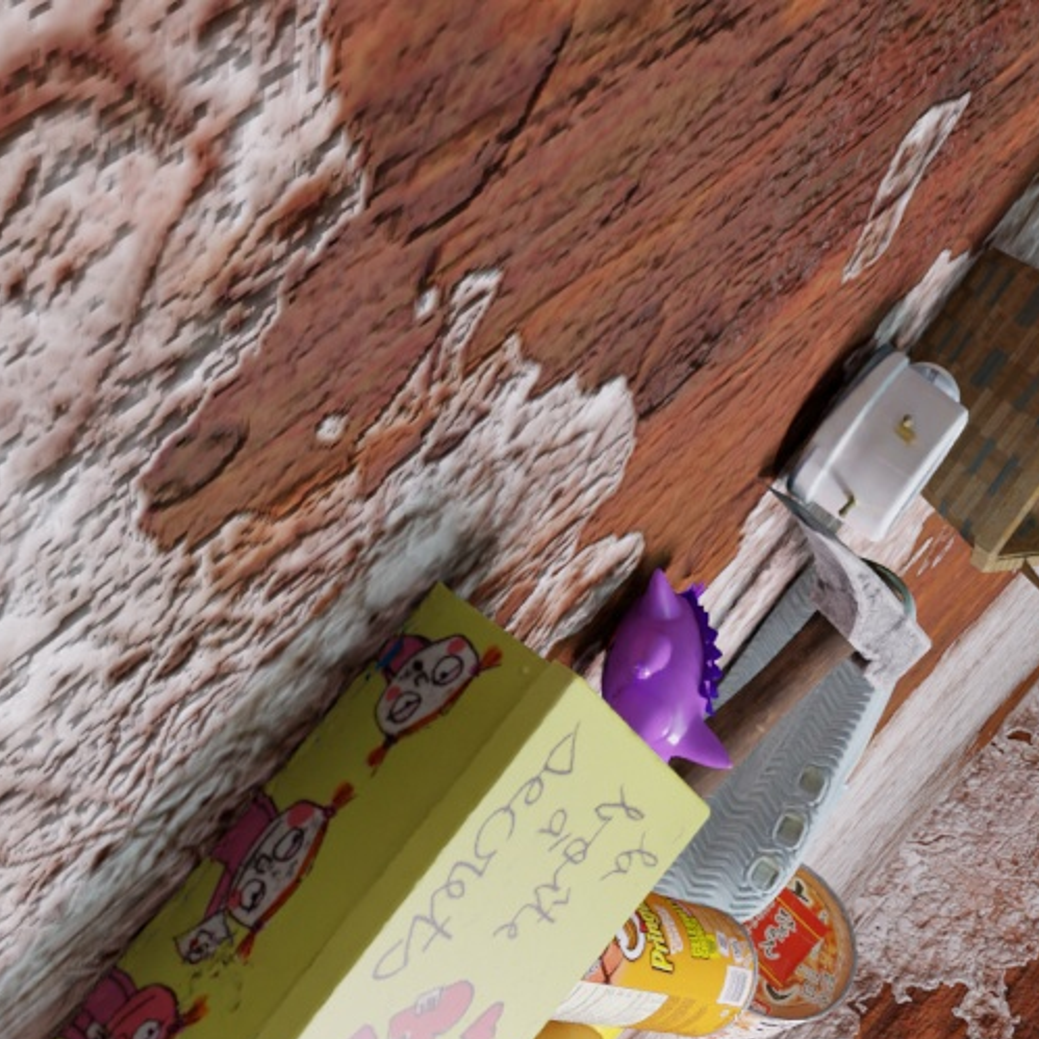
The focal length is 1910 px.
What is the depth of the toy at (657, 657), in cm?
83.0
